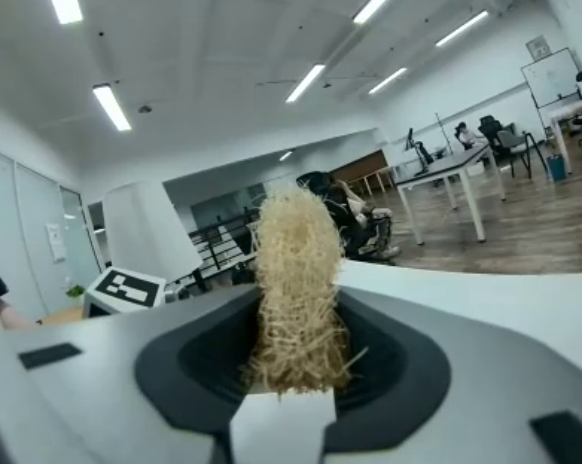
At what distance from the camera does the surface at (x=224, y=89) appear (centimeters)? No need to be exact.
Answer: 392
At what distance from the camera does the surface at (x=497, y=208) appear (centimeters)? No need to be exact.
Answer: 207
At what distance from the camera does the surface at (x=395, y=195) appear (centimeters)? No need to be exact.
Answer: 530
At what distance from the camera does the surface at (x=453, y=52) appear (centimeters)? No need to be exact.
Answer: 346
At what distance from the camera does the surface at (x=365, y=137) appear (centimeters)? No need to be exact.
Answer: 591
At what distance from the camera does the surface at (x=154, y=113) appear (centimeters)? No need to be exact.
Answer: 377
